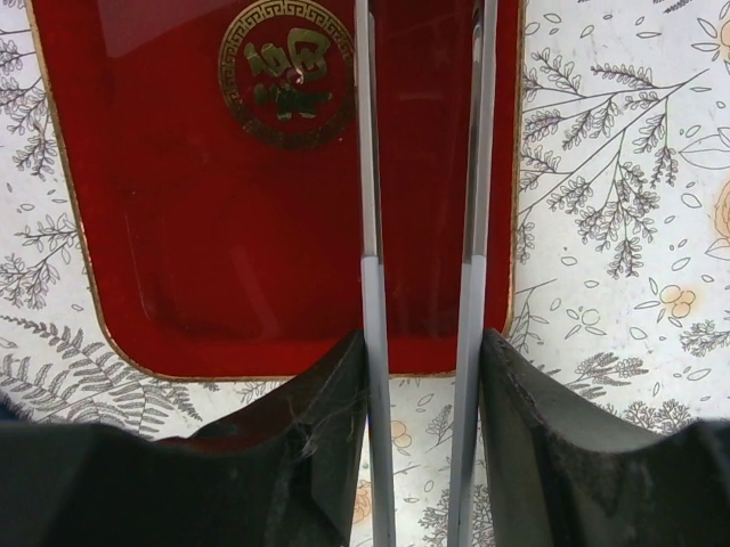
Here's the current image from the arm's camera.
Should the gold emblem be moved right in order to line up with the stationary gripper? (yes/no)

yes

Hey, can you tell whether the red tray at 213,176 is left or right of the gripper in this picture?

left

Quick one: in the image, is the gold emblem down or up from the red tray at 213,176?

up

